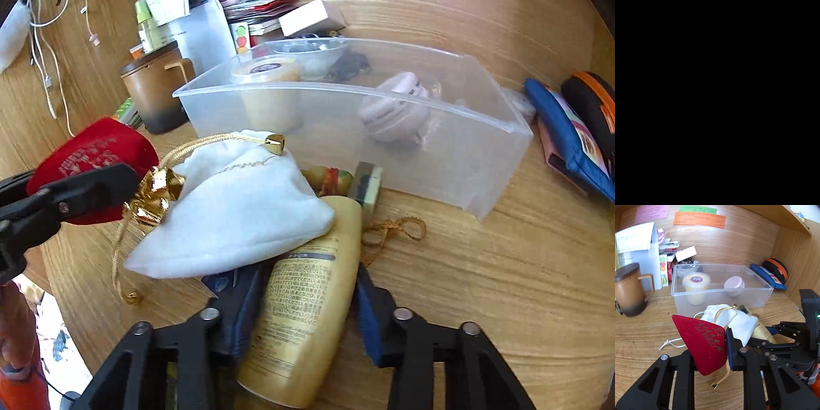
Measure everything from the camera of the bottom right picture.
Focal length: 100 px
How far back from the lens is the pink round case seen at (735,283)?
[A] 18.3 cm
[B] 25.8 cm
B
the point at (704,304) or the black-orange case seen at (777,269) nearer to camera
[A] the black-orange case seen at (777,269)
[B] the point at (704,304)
B
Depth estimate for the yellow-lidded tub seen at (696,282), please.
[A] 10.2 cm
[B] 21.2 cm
B
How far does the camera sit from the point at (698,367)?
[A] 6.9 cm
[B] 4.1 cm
A
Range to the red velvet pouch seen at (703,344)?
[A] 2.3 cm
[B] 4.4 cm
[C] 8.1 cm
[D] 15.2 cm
C
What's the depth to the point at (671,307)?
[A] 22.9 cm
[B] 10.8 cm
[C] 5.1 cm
A
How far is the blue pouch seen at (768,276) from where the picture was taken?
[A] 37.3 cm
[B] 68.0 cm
A
